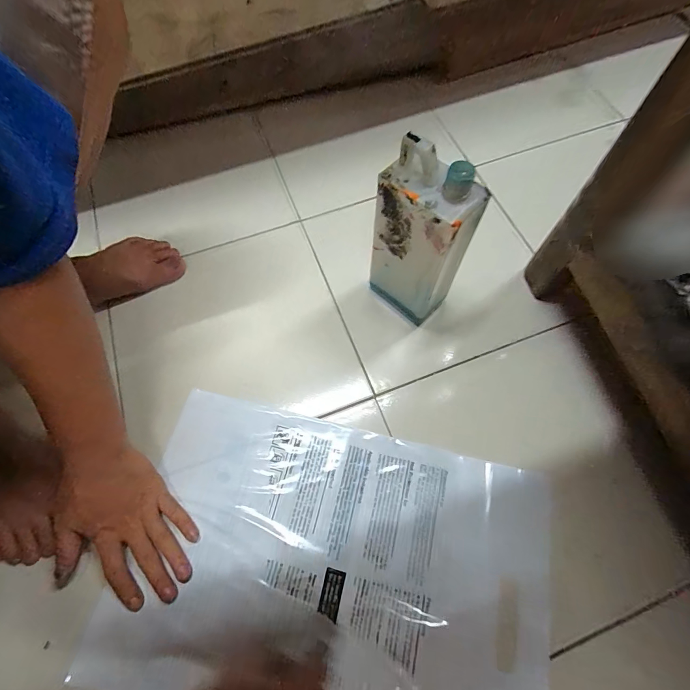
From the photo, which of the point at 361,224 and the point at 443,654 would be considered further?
the point at 361,224

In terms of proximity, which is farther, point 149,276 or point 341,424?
point 149,276

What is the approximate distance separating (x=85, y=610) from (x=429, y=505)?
371 mm

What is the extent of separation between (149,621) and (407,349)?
0.41 metres

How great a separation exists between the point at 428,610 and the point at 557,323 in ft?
1.26

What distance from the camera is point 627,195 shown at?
1.205 ft

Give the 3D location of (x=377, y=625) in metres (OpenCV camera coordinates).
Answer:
(0.032, 0.279, 0.364)

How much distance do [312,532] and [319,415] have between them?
12.9 cm

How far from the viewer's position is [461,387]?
0.53 m

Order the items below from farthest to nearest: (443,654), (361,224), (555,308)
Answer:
(361,224), (555,308), (443,654)

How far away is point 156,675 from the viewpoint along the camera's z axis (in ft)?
1.16

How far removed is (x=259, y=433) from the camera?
447mm

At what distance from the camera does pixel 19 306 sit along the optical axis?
25.7 centimetres

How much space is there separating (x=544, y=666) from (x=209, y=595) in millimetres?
339

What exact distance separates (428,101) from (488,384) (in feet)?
1.95

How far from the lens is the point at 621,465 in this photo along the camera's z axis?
449 mm

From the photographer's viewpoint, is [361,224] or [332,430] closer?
[332,430]

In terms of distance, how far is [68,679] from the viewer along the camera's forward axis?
1.151 feet

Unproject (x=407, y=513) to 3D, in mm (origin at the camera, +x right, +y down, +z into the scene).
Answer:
(69, 188, 409)

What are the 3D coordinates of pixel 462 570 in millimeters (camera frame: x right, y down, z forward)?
(125, 242, 392)

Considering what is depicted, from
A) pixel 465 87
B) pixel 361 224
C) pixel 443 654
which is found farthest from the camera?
pixel 465 87

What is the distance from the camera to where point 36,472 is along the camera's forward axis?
1.284 ft

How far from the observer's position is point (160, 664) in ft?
1.17
